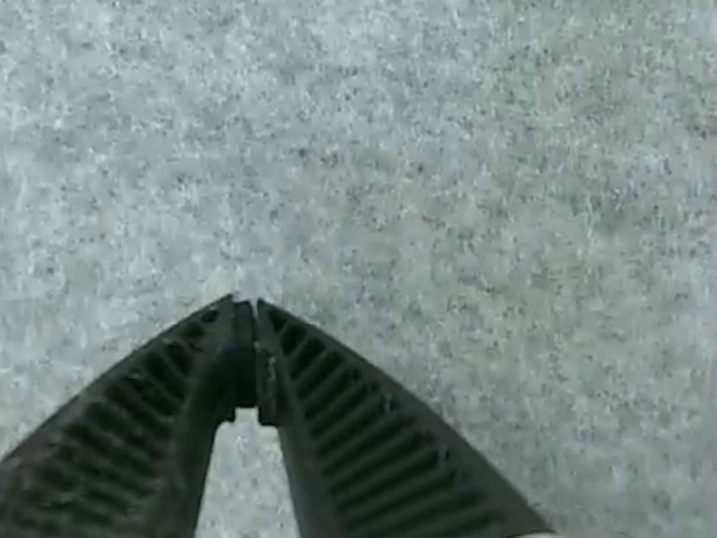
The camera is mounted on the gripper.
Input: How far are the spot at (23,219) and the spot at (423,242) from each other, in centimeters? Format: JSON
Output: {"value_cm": 8.1}
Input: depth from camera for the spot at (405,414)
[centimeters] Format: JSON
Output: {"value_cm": 10.6}
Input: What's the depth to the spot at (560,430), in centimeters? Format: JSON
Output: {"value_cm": 17.2}
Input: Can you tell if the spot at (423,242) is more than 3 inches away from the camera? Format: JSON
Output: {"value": true}
